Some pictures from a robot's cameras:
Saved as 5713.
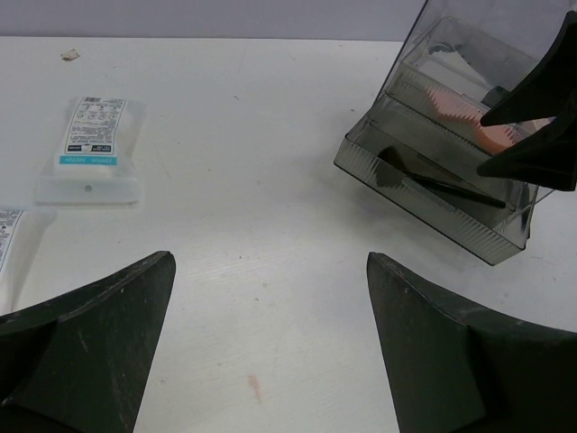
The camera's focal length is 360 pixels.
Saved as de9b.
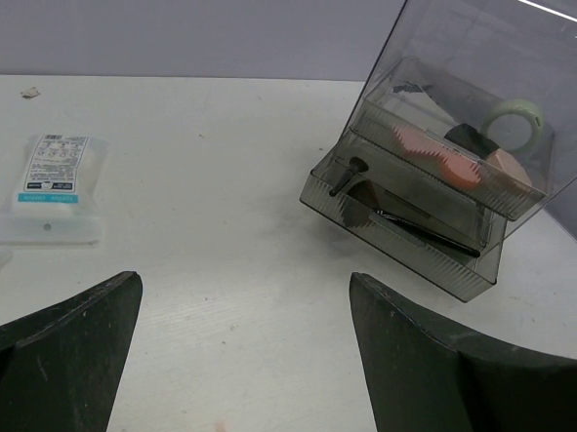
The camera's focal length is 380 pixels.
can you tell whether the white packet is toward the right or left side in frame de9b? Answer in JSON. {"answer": "left"}
